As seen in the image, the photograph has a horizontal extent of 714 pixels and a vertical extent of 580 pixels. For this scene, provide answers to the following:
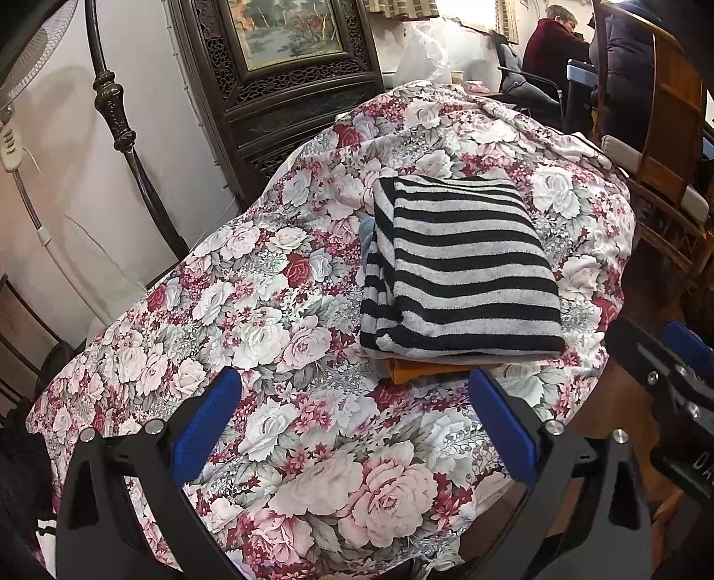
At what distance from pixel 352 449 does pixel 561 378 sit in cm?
25.8

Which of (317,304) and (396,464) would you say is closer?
(396,464)

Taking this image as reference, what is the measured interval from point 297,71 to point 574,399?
3.191 ft

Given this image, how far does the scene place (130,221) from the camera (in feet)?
2.35

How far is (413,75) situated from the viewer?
2.286 feet

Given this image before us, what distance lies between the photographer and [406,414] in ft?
0.95

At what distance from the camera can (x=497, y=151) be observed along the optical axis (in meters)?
0.38

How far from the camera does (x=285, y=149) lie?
0.71 metres

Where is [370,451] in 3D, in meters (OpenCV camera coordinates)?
(0.018, 0.167, 0.250)

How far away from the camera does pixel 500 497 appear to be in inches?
7.31

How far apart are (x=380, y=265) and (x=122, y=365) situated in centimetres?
56.1

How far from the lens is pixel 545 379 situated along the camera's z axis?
9.85 inches

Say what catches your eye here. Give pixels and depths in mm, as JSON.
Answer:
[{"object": "striped garment", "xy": [463, 267], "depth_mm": 267}, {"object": "floral bedspread", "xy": [276, 321], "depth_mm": 455}, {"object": "orange garment", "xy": [428, 370], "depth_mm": 287}]

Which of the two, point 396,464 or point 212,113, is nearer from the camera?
point 396,464

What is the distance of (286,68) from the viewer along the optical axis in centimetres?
58.5

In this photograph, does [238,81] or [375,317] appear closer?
[375,317]

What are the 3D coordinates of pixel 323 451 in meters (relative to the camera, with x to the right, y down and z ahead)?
(-0.037, 0.202, 0.301)

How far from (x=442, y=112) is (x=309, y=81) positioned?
469 mm
